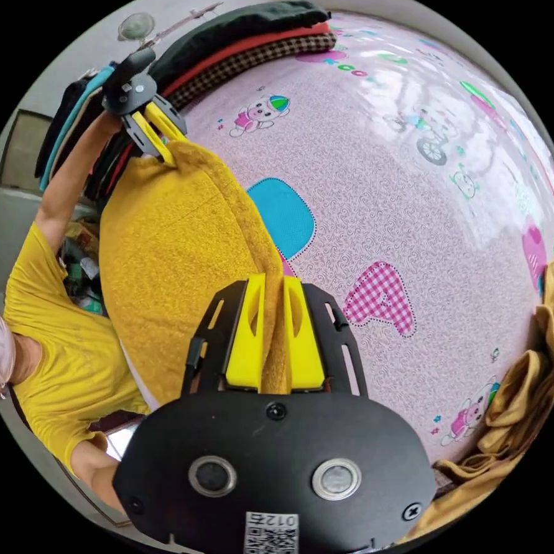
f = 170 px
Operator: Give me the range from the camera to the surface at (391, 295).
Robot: about 17.8 cm
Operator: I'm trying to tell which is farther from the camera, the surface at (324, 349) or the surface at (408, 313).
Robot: the surface at (408, 313)
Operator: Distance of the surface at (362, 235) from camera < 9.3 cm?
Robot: no
